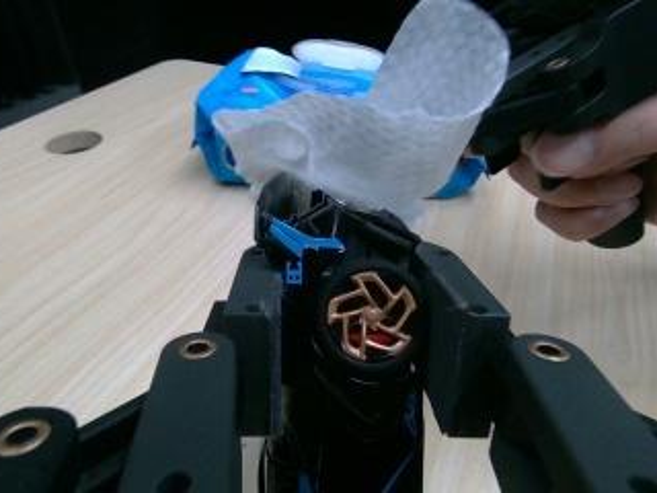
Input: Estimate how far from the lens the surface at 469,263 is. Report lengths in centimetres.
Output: 28.9 centimetres
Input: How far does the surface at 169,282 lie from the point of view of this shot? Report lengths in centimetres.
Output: 26.2 centimetres
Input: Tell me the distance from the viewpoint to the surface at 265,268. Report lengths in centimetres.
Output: 9.0 centimetres
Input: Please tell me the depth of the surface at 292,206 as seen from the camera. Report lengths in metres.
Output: 0.106 metres
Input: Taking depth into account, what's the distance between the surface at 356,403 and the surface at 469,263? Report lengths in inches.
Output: 8.7 inches
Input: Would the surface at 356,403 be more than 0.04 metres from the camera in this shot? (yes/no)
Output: Yes
